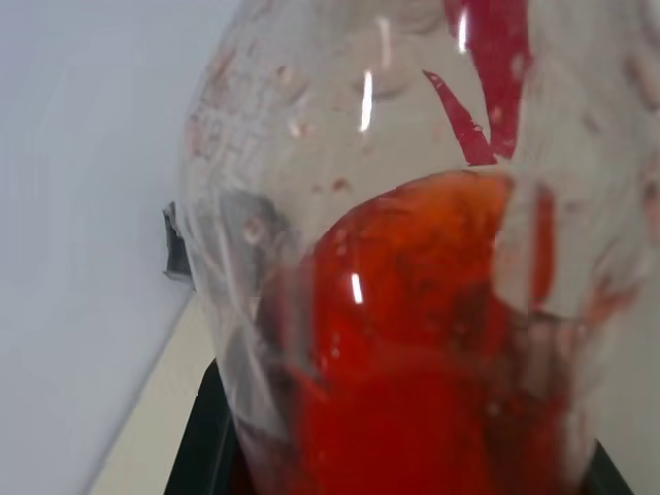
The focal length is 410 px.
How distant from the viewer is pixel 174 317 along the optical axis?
0.56 meters

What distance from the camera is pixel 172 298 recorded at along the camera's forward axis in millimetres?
559

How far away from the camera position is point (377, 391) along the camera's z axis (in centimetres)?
6.9

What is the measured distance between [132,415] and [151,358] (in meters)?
0.07

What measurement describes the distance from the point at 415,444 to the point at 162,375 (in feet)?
1.76

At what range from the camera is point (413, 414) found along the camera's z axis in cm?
6.8

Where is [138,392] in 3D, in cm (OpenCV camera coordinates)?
(-25.4, 19.0, 53.2)

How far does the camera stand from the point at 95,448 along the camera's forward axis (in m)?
0.50

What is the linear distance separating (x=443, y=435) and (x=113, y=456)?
0.58 metres

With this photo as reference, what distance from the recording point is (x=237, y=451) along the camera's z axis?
2.94 inches

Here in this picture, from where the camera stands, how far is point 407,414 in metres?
0.07

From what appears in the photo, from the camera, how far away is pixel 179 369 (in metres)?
0.50

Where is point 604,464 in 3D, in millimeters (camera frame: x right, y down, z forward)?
(51, 40, 74)

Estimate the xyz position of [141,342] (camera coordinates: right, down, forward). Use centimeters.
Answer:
(-25.0, 12.4, 53.4)

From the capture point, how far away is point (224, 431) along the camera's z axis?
0.217 ft
